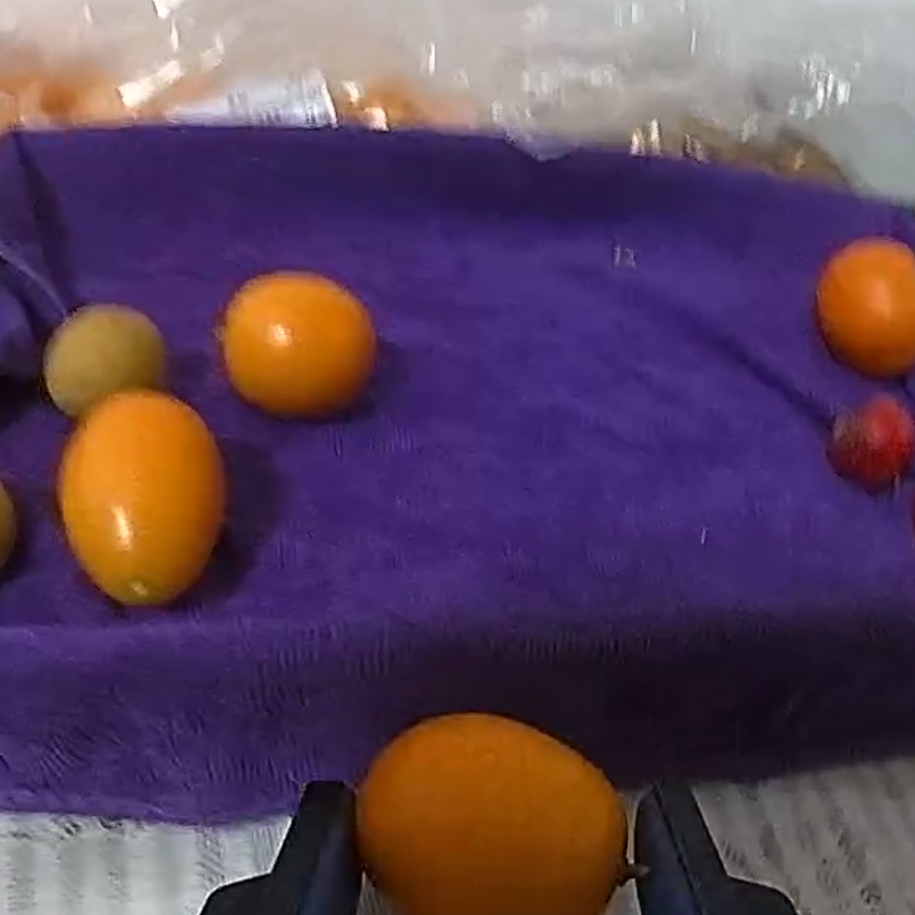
Would the small red fruit at (875, 442) be in the half of this photo touching the neighbouring image if the neighbour went on the right?
Yes
Turn the picture upside down. Is the small orange fruit at (293, 336) now to the right or left of the small red fruit at (875, 442)?
Right
